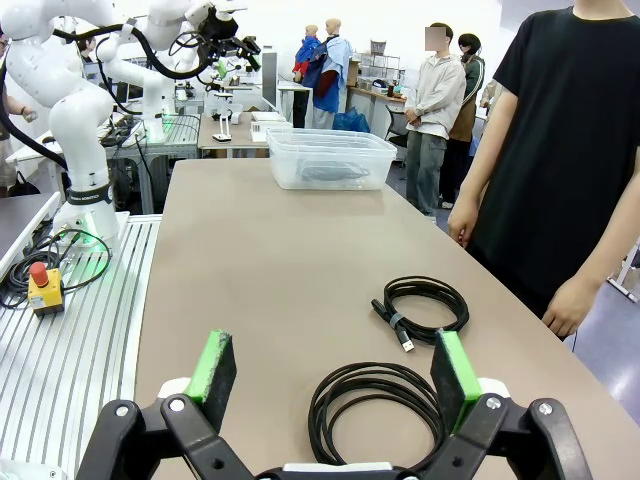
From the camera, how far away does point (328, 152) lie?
0.847 m

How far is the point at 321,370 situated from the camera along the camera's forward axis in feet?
1.344

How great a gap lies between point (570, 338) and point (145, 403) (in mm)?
2320

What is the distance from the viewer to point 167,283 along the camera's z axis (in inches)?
20.44

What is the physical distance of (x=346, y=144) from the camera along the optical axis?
41.67 inches

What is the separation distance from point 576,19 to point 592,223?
427 millimetres

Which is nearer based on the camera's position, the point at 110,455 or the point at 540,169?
the point at 110,455

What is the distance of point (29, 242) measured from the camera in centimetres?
75.9

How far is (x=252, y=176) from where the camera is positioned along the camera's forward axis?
37.96 inches

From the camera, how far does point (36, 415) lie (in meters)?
0.399

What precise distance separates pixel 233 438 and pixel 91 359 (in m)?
0.385

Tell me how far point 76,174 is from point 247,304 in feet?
2.034

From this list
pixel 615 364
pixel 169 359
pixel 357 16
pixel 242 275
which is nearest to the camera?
pixel 169 359

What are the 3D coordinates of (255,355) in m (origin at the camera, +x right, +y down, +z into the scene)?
(-0.081, 0.128, 0.419)

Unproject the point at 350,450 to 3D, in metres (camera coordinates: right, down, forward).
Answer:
(0.027, 0.198, 0.319)

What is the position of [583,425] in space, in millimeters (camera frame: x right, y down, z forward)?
(332, 224, 336)

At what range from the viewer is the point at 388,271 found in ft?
2.017

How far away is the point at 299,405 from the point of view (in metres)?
0.363

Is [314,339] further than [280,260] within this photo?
No

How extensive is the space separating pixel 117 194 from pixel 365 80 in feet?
10.887

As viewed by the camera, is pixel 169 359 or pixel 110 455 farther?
pixel 169 359

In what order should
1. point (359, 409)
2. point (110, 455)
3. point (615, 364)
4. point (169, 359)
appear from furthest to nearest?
point (615, 364)
point (169, 359)
point (359, 409)
point (110, 455)

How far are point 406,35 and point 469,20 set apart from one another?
39.12 inches
